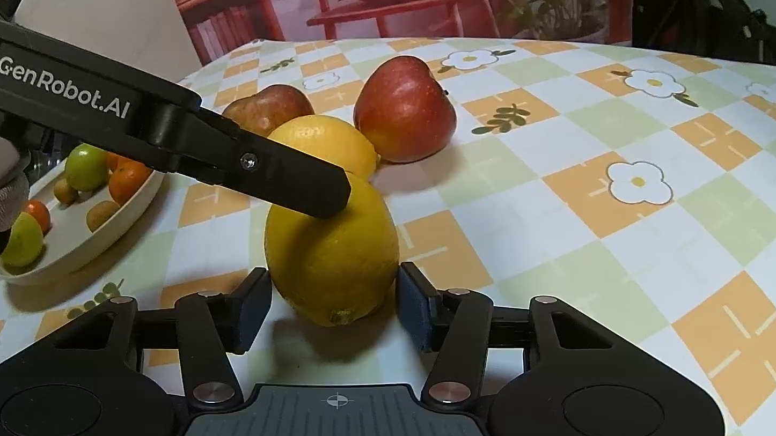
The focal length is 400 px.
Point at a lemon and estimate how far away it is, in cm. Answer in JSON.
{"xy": [334, 267], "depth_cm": 12.3}
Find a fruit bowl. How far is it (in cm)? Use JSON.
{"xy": [69, 221], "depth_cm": 31.3}
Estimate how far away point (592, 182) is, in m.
0.182
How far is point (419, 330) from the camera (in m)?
0.107
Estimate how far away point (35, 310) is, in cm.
22.7
